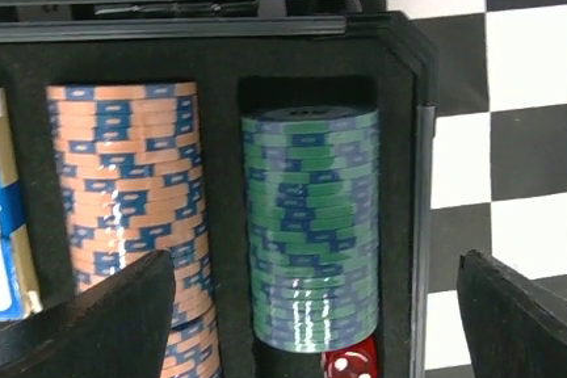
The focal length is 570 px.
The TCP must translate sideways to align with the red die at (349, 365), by 0.4 inches to the right.
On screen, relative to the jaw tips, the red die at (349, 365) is lower.
